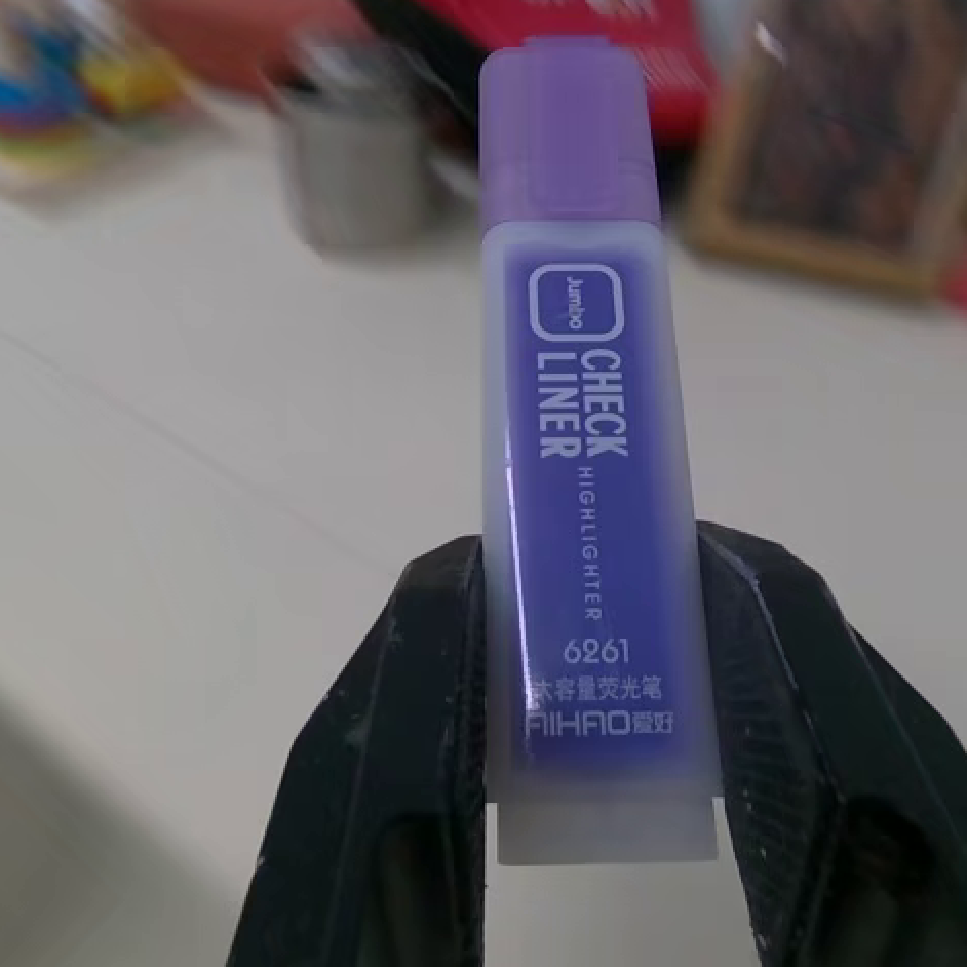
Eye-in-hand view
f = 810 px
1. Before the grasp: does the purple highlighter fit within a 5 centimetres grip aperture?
yes
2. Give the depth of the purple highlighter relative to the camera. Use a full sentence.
The distance between the lens and the purple highlighter is 9 centimetres.
